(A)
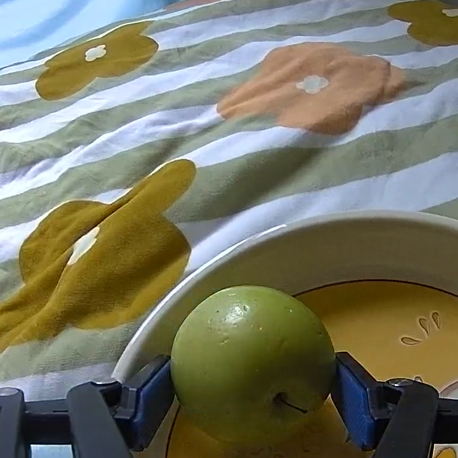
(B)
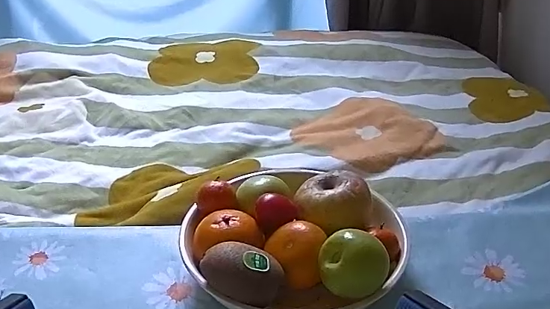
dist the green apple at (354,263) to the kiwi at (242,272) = 8 centimeters
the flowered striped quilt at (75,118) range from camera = 115 centimeters
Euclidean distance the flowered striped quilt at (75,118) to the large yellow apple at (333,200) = 80 centimeters
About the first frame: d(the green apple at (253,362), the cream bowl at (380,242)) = 10 centimeters
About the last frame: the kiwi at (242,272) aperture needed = 4 centimeters
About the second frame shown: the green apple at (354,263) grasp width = 6 centimeters
